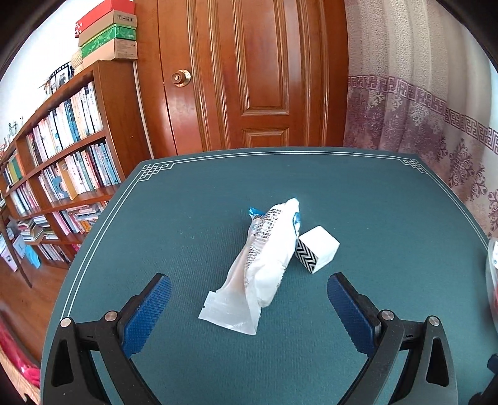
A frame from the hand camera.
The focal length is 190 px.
Operator: How far does the white packet lie from the point of view of this shot in cm? Answer in JSON.
Robot: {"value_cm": 14.7}
Operator: How wide is the white packet from the gripper's point of view in cm? Answer in JSON.
Robot: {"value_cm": 4.3}
